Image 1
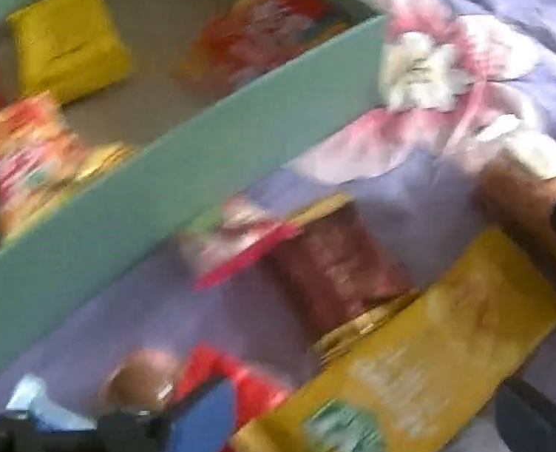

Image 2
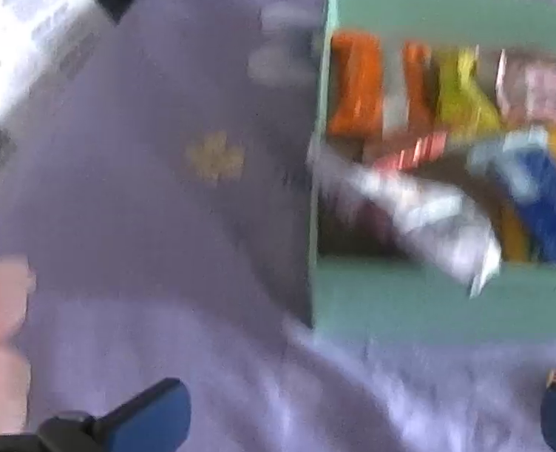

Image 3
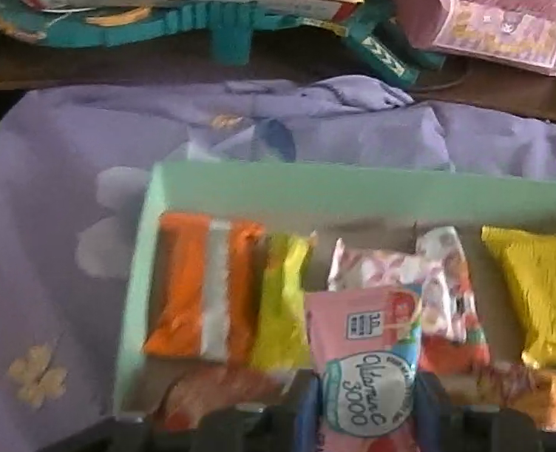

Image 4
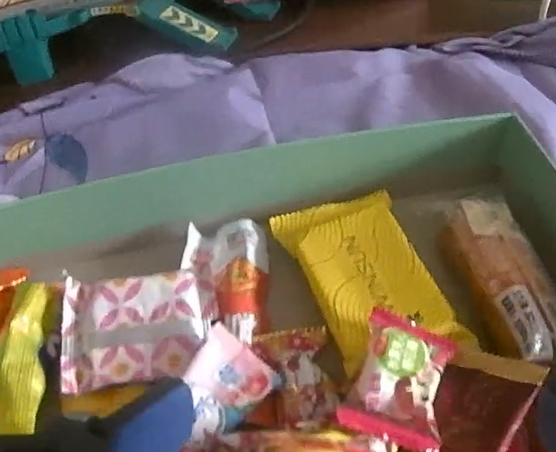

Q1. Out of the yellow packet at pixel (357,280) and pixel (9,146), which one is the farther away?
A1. pixel (9,146)

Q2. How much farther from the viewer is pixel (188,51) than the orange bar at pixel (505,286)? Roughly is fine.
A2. 0.19 m

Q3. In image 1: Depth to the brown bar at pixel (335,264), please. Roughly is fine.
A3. 0.22 m

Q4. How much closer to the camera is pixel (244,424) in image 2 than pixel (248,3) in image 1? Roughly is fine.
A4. 0.05 m

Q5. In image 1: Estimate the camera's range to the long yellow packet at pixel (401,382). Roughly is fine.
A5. 0.18 m

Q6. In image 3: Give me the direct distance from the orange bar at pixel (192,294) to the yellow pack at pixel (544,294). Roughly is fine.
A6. 0.23 m

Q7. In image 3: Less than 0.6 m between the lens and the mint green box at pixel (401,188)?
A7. yes

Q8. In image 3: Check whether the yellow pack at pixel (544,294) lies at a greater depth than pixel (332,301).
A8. yes

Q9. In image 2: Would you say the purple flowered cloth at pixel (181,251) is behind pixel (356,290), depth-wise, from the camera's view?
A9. yes

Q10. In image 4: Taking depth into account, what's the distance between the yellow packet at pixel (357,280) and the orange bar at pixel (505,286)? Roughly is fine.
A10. 0.07 m

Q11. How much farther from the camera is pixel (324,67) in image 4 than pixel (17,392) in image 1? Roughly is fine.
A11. 0.24 m

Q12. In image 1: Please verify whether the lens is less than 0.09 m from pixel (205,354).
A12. no

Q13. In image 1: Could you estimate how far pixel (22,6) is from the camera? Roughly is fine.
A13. 0.34 m

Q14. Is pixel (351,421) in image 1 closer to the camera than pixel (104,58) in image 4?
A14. yes

